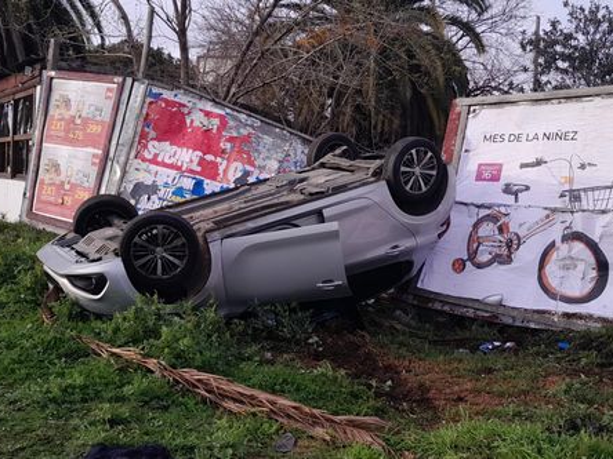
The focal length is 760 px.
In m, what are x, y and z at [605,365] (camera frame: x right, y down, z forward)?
(2.32, 1.06, 5.88)

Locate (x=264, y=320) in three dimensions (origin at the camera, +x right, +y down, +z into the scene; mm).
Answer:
(-346, 748, 6219)

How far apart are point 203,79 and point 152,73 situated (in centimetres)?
148

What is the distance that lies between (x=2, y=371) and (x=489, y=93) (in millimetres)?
17768

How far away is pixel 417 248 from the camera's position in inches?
260

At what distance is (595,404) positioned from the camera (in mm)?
4879

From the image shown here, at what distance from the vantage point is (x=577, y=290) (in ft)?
21.7

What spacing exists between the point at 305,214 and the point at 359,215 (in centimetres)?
45

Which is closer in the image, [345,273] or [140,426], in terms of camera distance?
[140,426]

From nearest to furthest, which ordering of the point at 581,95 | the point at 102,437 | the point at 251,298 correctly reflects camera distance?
the point at 102,437 → the point at 251,298 → the point at 581,95

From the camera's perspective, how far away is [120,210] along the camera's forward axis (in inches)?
292

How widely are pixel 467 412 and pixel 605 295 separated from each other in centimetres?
244

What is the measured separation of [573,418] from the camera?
438cm

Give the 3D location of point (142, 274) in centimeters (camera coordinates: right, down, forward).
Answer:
(-126, 35, 582)

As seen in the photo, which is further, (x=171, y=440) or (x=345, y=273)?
(x=345, y=273)

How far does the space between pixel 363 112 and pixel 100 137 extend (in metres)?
6.81

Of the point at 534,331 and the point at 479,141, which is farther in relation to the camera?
the point at 479,141

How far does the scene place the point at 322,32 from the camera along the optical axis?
13.0m

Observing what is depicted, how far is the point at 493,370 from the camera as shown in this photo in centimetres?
585

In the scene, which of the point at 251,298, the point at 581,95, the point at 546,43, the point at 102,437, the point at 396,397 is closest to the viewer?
the point at 102,437

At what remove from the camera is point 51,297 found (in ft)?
22.4

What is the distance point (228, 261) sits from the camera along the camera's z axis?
6.07 metres

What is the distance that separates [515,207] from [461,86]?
1227 centimetres
